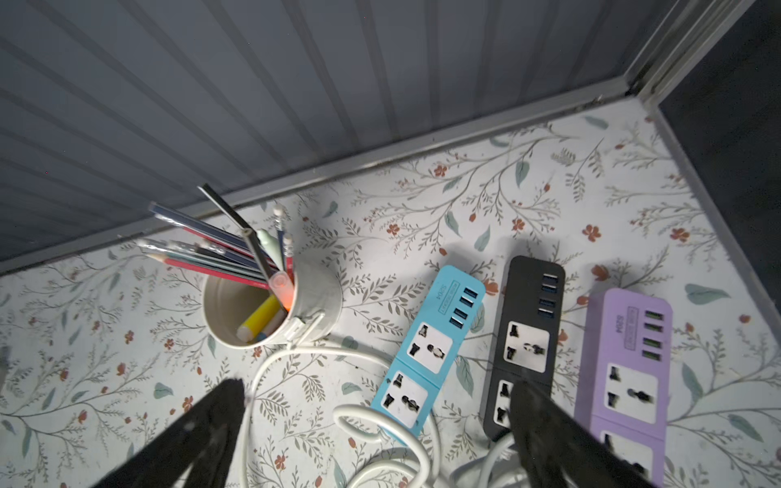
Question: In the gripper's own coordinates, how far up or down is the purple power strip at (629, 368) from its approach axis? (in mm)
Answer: It's 101mm down.

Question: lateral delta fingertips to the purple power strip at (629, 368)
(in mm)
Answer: About 206mm to the right.

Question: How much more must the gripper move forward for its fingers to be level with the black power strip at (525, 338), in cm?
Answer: That'd be 12.5cm.

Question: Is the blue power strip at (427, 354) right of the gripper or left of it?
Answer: Easy: right.

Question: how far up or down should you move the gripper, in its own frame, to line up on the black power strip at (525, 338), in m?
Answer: Move the gripper 0.099m down.

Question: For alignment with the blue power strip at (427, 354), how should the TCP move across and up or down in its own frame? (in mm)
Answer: You'd move 45mm to the right and 122mm down.

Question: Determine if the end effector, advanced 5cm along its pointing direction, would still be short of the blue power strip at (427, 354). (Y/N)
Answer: Y

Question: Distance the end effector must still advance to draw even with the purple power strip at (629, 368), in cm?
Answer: About 9.6cm, forward only.

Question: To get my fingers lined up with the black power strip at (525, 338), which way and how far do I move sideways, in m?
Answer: Maybe 0.133m to the right.

